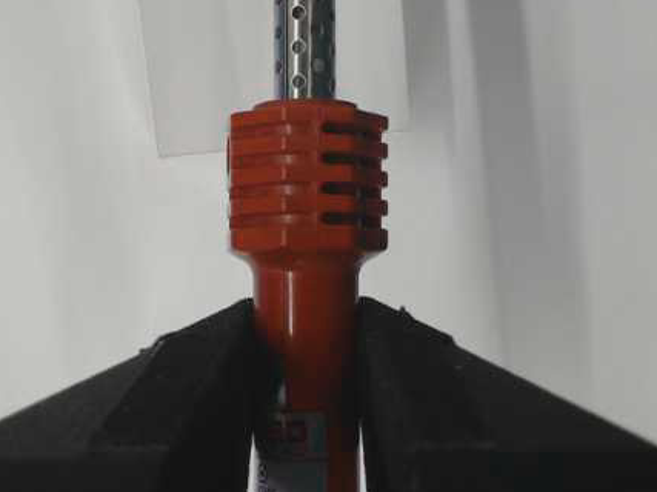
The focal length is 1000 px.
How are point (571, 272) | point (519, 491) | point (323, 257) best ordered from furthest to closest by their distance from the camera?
point (571, 272), point (323, 257), point (519, 491)

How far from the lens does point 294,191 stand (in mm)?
143

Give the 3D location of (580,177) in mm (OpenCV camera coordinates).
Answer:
(58, -16, 234)

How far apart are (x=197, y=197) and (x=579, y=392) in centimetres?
10.4

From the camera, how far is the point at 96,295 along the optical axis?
22.7 centimetres

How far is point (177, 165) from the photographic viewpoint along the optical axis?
0.732 ft

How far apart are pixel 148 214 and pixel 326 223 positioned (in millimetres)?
90

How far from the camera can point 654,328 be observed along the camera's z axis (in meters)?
0.243

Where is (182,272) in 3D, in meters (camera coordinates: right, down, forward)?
(-0.033, 0.006, 0.228)

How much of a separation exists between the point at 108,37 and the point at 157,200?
0.120 ft

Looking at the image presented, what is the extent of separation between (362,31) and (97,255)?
77 millimetres

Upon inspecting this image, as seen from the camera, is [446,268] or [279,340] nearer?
[279,340]

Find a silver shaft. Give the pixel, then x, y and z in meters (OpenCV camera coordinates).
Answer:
[303,5], at (-0.004, -0.036, 0.151)

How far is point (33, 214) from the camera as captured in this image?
0.222m

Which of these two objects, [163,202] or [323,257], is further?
[163,202]

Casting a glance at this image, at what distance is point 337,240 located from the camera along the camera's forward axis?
0.468ft

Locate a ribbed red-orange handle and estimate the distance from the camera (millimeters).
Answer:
[303, 202], 142 millimeters

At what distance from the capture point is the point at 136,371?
0.109 metres

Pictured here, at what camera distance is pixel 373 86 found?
0.686 feet
